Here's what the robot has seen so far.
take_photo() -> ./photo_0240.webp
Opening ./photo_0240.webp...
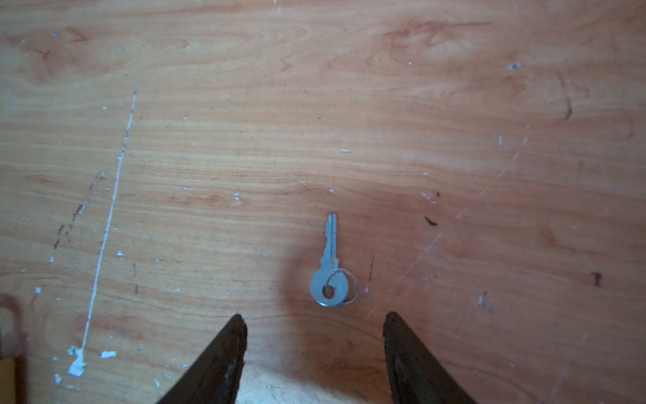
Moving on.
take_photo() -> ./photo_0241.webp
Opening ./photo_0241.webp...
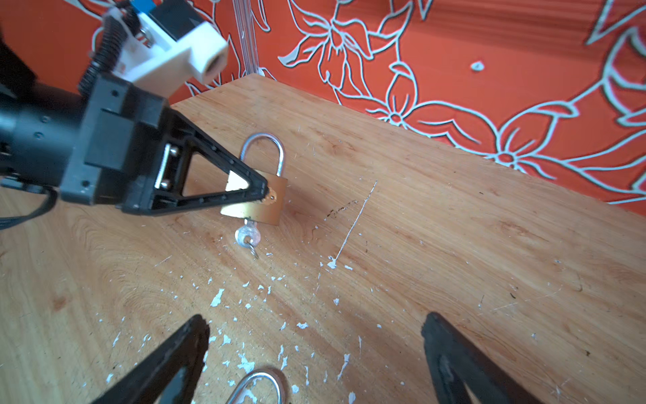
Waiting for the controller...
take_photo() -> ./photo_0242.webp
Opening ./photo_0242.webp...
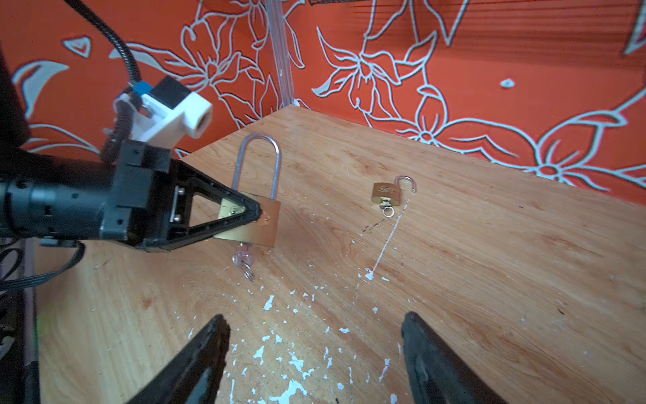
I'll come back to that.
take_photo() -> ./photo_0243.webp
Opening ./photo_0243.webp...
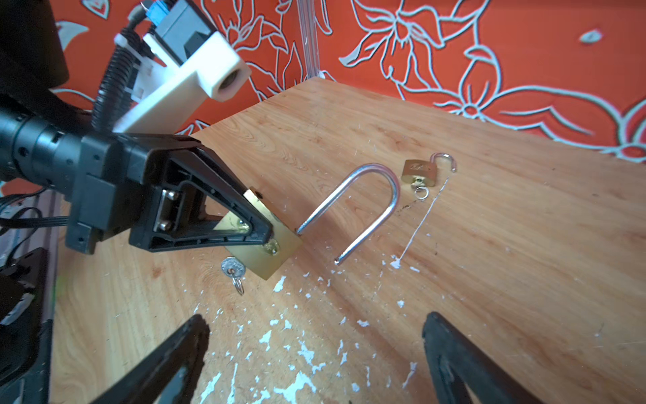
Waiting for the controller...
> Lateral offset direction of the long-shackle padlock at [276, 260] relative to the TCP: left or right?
Should be left.
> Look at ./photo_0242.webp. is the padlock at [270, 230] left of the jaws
yes
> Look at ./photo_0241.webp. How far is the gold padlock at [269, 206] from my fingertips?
approx 10.9 centimeters
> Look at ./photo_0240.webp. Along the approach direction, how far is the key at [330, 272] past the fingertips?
Something like 2.6 centimeters.
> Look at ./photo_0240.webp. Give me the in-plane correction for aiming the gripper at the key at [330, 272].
Adjust 0.9 centimeters to the right and 0.1 centimeters up.
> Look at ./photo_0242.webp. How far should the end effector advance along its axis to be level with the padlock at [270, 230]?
That'd be 12.5 centimeters.
